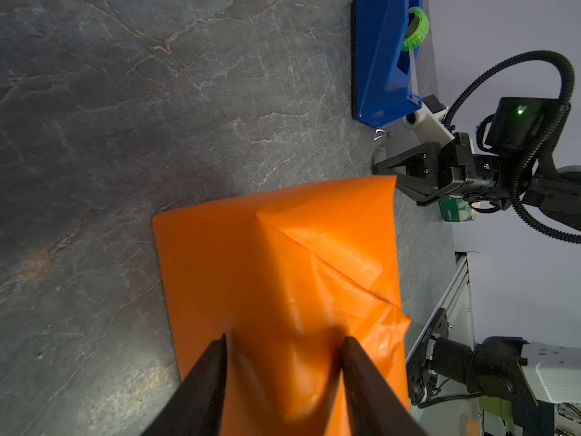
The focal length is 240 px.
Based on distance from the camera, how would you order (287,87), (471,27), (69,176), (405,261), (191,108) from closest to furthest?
(69,176) → (191,108) → (287,87) → (405,261) → (471,27)

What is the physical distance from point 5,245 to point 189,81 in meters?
0.14

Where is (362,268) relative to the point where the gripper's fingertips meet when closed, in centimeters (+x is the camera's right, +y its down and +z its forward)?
(3.4, -3.1, 0.4)

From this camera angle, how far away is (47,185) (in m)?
0.13

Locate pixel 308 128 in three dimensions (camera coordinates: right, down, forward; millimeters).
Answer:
(19, -92, 270)

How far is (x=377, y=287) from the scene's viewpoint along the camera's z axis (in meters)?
0.10

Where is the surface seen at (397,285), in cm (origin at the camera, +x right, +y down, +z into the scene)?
(4.9, 2.9, 11.6)

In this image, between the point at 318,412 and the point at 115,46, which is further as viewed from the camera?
the point at 115,46

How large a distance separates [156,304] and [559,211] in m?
0.44

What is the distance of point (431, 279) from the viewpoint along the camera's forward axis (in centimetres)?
52.0

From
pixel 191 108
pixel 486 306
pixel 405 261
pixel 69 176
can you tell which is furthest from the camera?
pixel 486 306

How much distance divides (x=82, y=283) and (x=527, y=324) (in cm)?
92.6

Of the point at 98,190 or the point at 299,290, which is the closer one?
the point at 299,290

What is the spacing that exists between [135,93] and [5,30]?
6.0 centimetres

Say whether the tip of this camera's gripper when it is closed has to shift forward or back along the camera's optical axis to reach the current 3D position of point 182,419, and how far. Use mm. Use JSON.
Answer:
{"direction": "back", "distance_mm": 35}

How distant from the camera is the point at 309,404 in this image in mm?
80

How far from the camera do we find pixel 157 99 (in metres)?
0.17

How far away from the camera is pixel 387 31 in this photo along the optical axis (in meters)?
0.29

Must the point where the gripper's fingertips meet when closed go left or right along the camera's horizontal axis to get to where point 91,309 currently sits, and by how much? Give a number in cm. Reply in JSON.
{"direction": "left", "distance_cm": 11.5}

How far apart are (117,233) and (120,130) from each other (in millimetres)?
61

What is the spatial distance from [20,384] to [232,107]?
0.692 ft

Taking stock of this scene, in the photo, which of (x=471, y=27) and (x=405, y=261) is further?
(x=471, y=27)

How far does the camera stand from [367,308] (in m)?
0.10

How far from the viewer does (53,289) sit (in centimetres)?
13.1

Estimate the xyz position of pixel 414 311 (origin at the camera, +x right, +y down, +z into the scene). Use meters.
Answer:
(0.223, 0.157, 0.459)

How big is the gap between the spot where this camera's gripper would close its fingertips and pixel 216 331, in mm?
30

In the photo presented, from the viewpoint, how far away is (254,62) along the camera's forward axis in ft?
0.73
